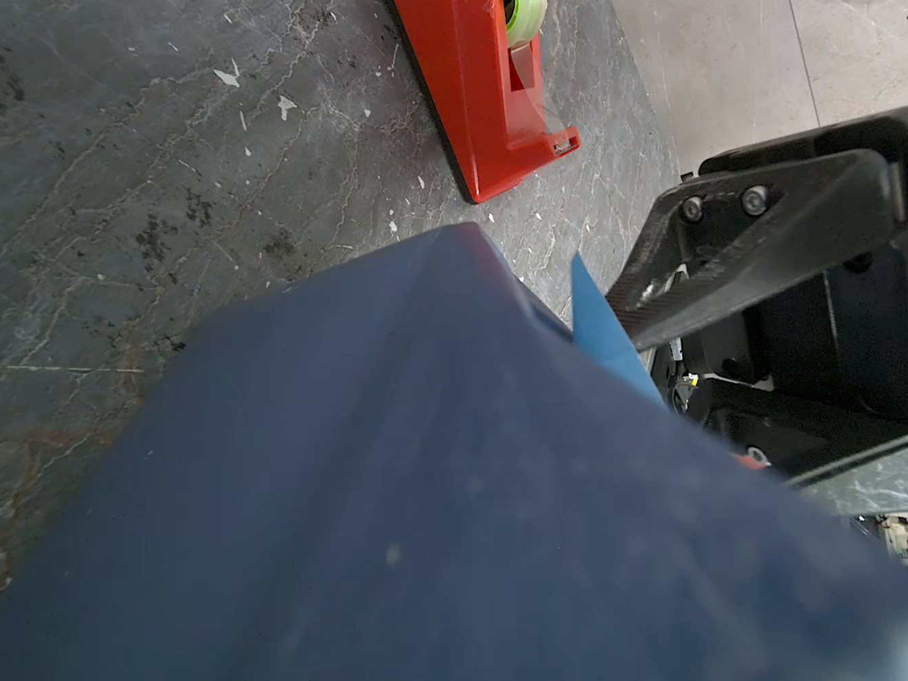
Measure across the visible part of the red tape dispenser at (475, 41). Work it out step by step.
True span ≈ 8.0 cm
Opposite edges: (416, 65), (545, 15)
Span in pixels = √((545 - 416)² + (65 - 15)²) = 138 px
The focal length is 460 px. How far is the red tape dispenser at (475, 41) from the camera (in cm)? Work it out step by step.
Distance from the camera = focal length × true span / span in pixels = 460 × 8.0 / 138 = 26.7 cm
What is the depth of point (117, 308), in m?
0.15
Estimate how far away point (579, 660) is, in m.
0.05
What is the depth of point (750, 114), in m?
0.67
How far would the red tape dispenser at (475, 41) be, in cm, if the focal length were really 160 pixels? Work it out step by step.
Distance from the camera = focal length × true span / span in pixels = 160 × 8.0 / 138 = 9.3 cm
